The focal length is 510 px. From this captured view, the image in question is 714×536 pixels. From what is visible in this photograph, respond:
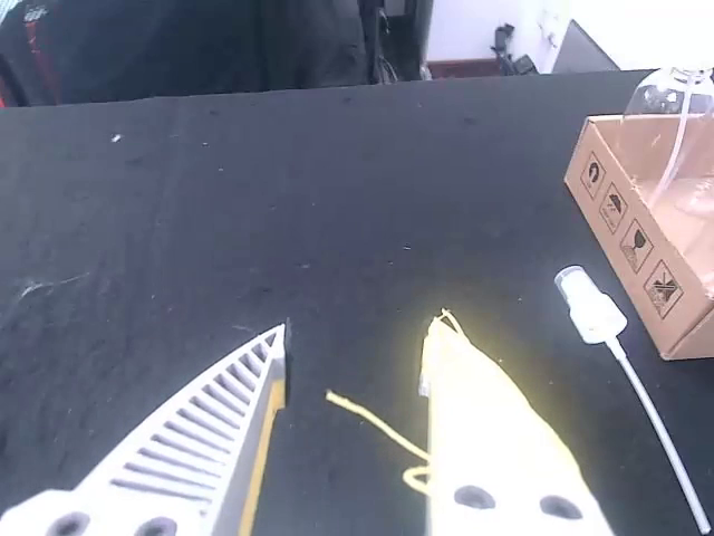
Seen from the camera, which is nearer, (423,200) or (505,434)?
(505,434)

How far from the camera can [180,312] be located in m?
0.324

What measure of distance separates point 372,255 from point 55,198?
0.860 feet

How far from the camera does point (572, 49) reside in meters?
1.266

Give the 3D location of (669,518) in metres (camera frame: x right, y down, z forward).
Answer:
(0.156, 0.123, 0.241)

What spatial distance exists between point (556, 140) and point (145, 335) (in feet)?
1.231

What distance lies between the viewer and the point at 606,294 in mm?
336

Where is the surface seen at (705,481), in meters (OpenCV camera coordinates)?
(0.181, 0.110, 0.251)

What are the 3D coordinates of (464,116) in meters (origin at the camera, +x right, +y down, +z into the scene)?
(0.117, -0.139, 0.486)

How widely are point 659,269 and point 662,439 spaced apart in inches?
3.79

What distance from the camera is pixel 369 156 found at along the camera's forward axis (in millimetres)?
446

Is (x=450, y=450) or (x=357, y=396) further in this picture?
(x=357, y=396)

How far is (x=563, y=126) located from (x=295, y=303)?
0.313 metres

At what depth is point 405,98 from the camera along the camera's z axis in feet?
1.683

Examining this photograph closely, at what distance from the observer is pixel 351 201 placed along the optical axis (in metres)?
0.404

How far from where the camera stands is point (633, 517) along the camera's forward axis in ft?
0.792

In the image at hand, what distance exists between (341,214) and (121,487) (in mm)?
322

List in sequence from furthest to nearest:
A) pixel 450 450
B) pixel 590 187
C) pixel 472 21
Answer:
pixel 472 21, pixel 590 187, pixel 450 450

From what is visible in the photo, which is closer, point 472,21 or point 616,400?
point 616,400

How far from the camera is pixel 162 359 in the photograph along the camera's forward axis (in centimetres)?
30.1

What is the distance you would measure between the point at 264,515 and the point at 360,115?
1.207ft

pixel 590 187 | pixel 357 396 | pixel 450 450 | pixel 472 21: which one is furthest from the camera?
pixel 472 21

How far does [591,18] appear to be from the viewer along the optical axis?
1.223m
